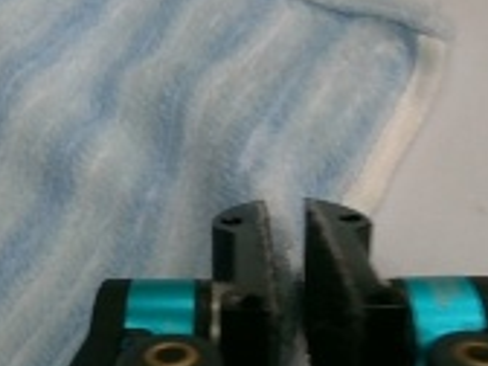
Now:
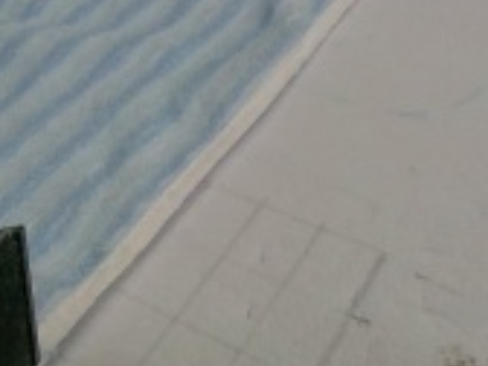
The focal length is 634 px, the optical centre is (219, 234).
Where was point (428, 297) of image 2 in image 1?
out of view
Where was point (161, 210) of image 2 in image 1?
out of view
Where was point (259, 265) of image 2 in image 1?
out of view
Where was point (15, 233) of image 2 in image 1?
on the gripper
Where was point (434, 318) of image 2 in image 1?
out of view
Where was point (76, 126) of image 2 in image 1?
out of view
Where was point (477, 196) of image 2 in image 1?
out of view
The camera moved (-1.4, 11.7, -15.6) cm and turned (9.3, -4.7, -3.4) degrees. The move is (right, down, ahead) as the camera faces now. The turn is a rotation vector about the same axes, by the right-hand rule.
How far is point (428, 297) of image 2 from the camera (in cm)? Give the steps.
Match in image 1: out of view, so can't triangulate
Depth by eye ≈ 16.8 cm
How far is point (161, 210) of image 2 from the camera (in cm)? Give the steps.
Match in image 1: out of view, so can't triangulate
Depth by eye ≈ 19.3 cm
